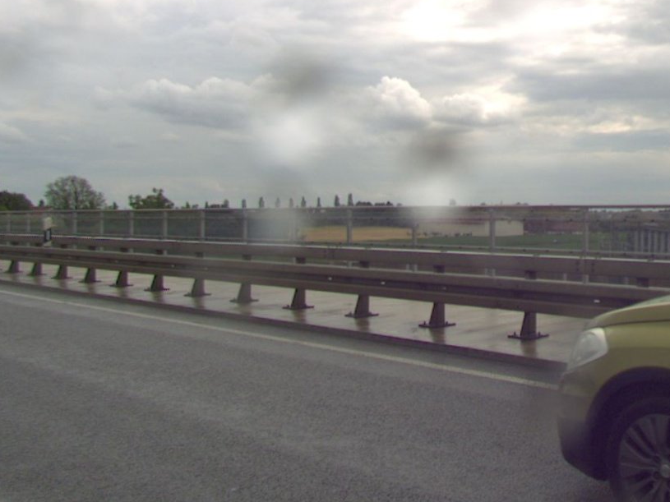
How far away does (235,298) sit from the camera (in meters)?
12.9

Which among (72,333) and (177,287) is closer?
(72,333)

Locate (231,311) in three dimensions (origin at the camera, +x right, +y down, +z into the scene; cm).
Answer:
(-131, 77, 1141)

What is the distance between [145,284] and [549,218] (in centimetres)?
778

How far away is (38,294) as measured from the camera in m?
15.9

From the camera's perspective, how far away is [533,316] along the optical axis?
8020 mm

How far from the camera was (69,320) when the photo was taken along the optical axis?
11.9 m

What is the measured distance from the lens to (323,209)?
52.7 feet

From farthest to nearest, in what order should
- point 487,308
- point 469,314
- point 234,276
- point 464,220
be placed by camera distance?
point 464,220 > point 234,276 > point 469,314 > point 487,308

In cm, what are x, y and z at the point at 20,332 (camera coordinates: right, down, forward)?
(-371, 92, 1096)

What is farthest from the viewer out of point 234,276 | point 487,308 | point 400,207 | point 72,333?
point 400,207

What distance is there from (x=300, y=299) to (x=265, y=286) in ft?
1.56

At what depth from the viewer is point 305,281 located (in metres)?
10.6

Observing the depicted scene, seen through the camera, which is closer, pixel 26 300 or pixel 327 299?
pixel 327 299

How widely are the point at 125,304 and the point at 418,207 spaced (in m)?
4.73

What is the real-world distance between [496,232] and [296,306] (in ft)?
11.8

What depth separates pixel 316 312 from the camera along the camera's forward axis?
35.3ft

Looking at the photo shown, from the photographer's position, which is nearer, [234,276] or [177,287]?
[234,276]

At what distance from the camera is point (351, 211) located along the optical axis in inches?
608

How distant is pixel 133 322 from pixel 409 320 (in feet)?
12.8

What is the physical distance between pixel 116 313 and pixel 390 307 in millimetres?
3980

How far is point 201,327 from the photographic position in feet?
34.5

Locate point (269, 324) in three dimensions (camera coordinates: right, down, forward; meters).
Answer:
(-0.75, 0.84, 10.29)
